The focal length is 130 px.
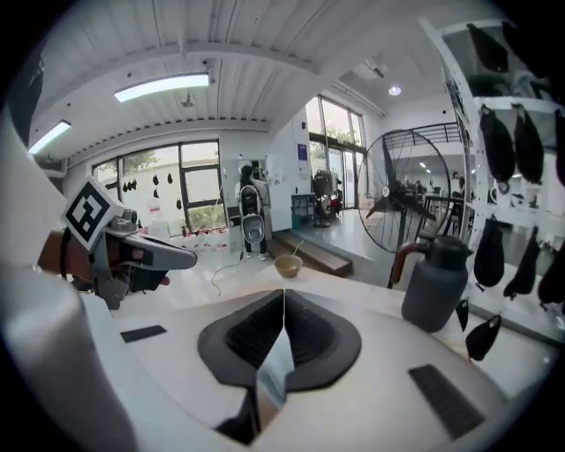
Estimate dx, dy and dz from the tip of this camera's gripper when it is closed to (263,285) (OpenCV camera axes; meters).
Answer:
(-0.071, 0.173, 0.352)

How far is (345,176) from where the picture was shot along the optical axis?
471.6 cm

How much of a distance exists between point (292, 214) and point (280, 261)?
2.667 metres

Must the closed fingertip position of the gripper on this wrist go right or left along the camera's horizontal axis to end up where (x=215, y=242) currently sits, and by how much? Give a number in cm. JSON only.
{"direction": "left", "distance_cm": 140.2}

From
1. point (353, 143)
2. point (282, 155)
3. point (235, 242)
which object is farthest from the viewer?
point (353, 143)

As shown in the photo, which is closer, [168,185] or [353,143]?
[168,185]

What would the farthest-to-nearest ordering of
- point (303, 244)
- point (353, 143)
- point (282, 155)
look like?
point (353, 143) → point (282, 155) → point (303, 244)

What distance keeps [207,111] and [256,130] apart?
1.219 metres

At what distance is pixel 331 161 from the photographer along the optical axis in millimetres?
4331

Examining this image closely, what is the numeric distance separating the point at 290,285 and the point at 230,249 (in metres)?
2.411

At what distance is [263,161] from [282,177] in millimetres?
583

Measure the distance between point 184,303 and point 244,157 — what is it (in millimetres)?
2718

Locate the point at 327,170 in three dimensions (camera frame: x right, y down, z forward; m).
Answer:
(1.285, -1.591, 3.716)

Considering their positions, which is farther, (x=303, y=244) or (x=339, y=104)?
(x=339, y=104)

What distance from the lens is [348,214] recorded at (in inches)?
172.34

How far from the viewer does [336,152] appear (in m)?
4.407

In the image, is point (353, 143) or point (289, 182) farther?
point (353, 143)

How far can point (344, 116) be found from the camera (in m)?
4.307

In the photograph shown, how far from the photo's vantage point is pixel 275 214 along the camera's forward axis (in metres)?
2.958

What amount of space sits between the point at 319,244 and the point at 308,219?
5.144 feet

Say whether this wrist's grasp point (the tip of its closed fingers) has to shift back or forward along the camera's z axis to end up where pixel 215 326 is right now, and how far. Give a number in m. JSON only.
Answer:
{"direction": "back", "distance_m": 0.050}

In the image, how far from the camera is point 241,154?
2.509 meters

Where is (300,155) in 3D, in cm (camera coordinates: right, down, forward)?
(43.6, -190.1, 345.2)

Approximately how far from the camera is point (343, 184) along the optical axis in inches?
185.30

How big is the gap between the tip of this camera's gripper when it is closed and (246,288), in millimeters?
404

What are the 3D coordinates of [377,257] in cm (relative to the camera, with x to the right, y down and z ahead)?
(113.7, 41.0, 142.0)

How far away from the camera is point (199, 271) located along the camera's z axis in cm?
192.7
